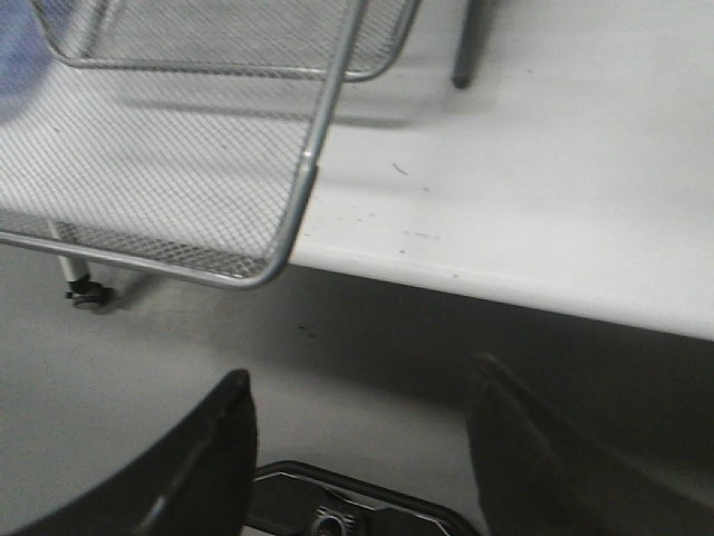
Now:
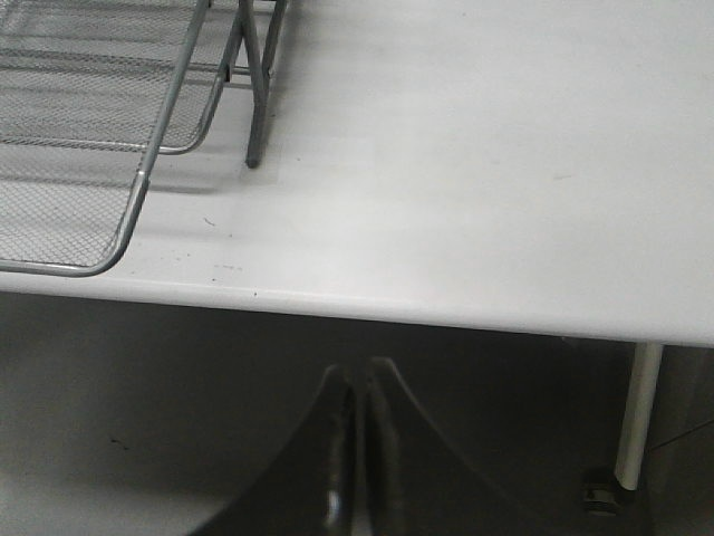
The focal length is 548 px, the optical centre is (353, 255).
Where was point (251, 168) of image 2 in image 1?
[459, 88]
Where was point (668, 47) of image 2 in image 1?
out of view
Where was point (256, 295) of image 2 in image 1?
[456, 277]
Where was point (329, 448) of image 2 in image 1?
on the gripper
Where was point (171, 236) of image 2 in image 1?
[353, 187]
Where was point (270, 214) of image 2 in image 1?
[482, 160]
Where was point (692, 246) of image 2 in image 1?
out of view
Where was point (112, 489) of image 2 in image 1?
[300, 371]
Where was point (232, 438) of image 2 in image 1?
[411, 340]
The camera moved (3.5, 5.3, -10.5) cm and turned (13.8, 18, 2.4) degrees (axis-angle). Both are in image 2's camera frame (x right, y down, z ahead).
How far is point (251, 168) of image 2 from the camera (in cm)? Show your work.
Same point in image 1: (459, 88)
Lens distortion: small
Without the rotation = (459, 88) rotated by (-13.8, -18, -2.4) degrees = (280, 226)
Parallax in y = 226 - 168 = 58 px
Pixels from centre = 226 - 255 = -29 px
Depth = (focal length × move down - pixels from centre × move ahead) / parallax = (548 × 5.3 - (-29) × (-10.5)) / 58 = (2904.4 - 304.5) / 58 = 2599.9 / 58 = 44.8 cm
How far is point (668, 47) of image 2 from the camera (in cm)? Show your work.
Same point in image 1: out of view, so can't triangulate
Depth by eye ≈ 50.5 cm
